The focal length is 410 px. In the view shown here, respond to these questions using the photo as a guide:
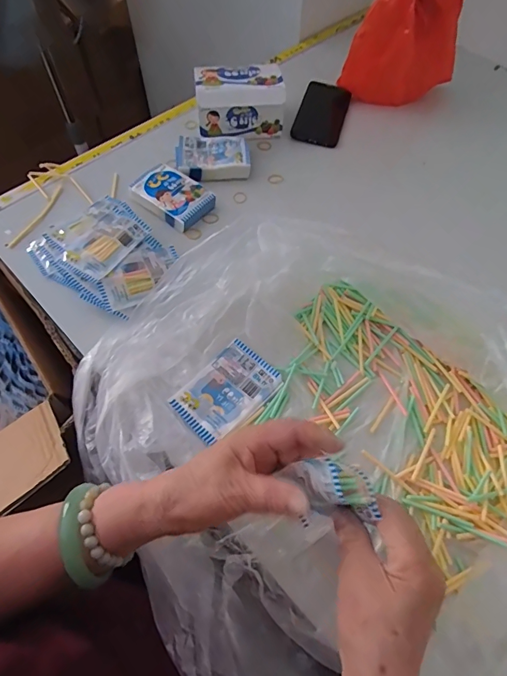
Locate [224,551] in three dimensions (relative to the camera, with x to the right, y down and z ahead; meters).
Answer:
(-0.026, 0.189, 0.364)

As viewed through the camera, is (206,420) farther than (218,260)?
No

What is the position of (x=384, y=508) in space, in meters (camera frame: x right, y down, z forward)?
(0.092, 0.120, 0.289)

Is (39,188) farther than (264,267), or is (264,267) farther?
(39,188)

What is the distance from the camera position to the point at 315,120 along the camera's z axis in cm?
66.7

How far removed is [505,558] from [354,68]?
690 millimetres

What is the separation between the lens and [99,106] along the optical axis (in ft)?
4.127

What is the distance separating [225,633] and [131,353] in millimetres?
273

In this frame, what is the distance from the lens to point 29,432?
0.469m

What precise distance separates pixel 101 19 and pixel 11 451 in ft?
3.761

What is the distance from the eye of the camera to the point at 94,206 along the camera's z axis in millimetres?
543

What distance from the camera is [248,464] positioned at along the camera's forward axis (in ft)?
1.017

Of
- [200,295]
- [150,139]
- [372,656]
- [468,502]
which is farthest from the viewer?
[150,139]

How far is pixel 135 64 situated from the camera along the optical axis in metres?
1.229

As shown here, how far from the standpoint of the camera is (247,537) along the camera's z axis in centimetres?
36.8

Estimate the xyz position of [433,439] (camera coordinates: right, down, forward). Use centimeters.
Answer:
(18.5, 10.4, 42.1)

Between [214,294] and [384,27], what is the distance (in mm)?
487

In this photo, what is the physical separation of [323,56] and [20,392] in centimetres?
81.5

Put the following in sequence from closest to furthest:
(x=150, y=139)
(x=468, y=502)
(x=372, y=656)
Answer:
(x=372, y=656), (x=468, y=502), (x=150, y=139)

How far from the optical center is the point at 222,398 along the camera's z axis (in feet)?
1.432

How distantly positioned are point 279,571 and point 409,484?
0.488 ft

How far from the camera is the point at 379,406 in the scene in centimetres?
43.8

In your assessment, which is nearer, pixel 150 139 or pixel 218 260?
pixel 218 260
